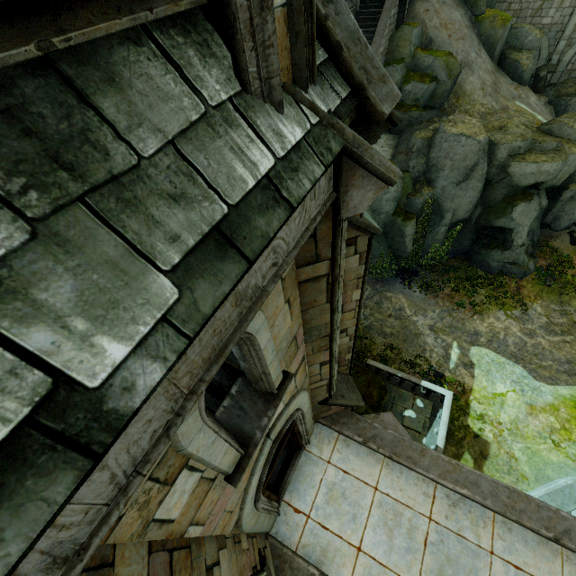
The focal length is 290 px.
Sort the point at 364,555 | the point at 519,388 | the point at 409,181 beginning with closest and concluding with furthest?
the point at 364,555 < the point at 519,388 < the point at 409,181

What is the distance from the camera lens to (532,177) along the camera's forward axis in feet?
48.8

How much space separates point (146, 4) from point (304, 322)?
11.8 feet

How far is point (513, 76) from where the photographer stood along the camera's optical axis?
19.4 metres

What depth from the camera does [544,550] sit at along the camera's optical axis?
637 centimetres

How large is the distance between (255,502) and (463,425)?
40.1 feet

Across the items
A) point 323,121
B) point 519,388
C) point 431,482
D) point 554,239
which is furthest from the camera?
point 554,239

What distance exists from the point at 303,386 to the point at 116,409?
4.95 meters

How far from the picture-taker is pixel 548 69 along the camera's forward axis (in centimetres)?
2095

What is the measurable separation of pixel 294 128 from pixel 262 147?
37cm

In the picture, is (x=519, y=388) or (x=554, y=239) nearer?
(x=519, y=388)

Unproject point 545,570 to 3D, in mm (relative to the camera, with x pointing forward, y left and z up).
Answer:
(6176, -5529, -6050)

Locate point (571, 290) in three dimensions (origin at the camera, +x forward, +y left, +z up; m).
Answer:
(17.20, -16.96, -0.13)

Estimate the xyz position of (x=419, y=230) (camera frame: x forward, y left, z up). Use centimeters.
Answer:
(1748, -800, 347)

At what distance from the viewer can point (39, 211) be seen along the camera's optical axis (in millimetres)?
1013

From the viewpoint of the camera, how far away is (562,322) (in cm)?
1650

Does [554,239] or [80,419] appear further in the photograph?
[554,239]

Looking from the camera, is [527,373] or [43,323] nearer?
[43,323]

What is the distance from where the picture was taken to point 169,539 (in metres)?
2.60

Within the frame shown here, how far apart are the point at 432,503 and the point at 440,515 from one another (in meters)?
0.25

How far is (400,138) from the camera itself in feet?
60.8

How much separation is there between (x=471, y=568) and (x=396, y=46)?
23741 mm

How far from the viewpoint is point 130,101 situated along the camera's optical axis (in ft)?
4.18
